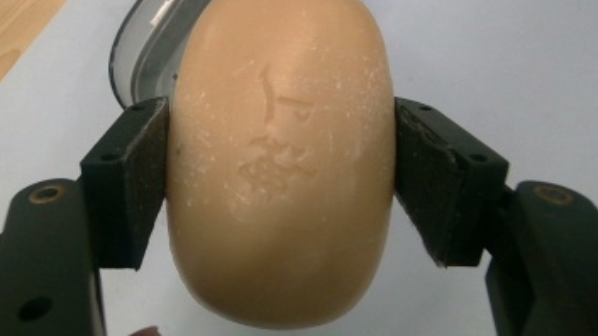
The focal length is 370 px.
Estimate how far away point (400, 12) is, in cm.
20.9
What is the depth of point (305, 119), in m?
0.080
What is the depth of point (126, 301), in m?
0.204
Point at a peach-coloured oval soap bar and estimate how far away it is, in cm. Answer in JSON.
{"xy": [280, 156], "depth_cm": 7.8}
